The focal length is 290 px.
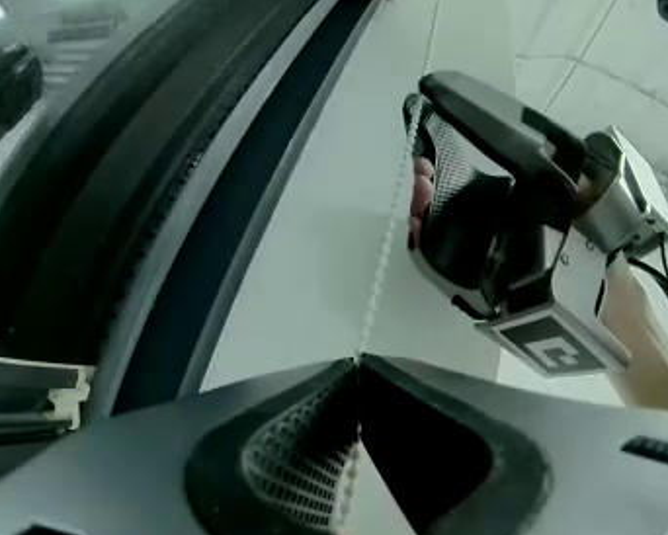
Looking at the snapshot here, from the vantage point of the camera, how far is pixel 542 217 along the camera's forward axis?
0.140 meters

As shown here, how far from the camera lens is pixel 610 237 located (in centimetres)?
11.1

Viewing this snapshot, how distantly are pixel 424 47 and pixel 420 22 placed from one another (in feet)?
0.254

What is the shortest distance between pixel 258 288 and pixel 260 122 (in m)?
0.160

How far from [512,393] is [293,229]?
224 mm

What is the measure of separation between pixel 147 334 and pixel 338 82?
1.094ft

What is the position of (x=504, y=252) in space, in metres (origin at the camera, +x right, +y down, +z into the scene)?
(0.101, -0.006, 0.160)

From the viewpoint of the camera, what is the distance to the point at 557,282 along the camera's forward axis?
0.374ft

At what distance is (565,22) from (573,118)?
0.724 metres

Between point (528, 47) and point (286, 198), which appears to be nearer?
point (286, 198)

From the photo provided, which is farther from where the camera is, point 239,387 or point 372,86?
point 372,86

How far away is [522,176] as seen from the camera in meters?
0.136

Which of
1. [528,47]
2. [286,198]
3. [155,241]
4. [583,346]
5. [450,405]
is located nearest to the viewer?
[450,405]

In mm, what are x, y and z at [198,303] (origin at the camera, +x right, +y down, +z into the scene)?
(-103, 29, 219)

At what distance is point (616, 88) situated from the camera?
1132mm

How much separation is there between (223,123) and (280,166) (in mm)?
63

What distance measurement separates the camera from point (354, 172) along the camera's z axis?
0.286 metres

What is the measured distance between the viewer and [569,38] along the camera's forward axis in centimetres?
101.7

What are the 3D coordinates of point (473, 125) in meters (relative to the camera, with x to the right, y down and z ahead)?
(0.076, -0.075, 0.137)

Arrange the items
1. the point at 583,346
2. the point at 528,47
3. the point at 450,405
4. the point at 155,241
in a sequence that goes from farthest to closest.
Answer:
the point at 528,47, the point at 155,241, the point at 583,346, the point at 450,405

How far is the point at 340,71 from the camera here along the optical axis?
1.043 ft

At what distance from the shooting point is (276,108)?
0.885 ft

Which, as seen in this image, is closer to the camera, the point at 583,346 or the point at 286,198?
the point at 583,346
